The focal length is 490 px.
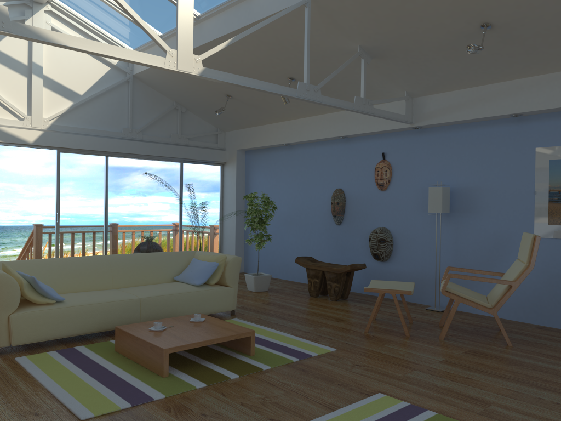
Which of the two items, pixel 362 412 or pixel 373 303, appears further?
pixel 373 303

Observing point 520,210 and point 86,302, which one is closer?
point 86,302

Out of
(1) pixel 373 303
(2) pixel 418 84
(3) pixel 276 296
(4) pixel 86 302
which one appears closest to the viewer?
(4) pixel 86 302

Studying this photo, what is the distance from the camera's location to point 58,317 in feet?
13.2

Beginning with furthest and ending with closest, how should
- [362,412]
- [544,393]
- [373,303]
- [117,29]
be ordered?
[117,29], [373,303], [544,393], [362,412]

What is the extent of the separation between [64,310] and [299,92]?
2.87m

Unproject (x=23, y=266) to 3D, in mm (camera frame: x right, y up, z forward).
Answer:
(-2391, -522, 4516)

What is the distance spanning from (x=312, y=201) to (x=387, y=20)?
330cm

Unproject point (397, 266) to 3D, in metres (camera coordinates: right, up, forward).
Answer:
(1.53, -0.73, 6.36)

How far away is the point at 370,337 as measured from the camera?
4483mm

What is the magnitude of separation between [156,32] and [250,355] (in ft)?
16.4

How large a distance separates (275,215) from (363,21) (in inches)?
156

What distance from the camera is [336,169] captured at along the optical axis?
7.16m

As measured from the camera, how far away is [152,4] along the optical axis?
623 cm

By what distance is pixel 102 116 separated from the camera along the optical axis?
24.4 ft

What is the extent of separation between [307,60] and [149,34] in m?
1.65

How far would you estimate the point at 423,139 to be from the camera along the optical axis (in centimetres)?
609

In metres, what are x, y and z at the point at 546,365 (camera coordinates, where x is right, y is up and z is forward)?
(2.05, -1.19, 3.75)

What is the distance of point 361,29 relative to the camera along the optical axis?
5.01 meters

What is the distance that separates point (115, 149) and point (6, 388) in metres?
4.89

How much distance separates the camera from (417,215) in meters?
6.14

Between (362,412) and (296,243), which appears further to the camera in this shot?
(296,243)

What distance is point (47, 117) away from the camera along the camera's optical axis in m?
6.92
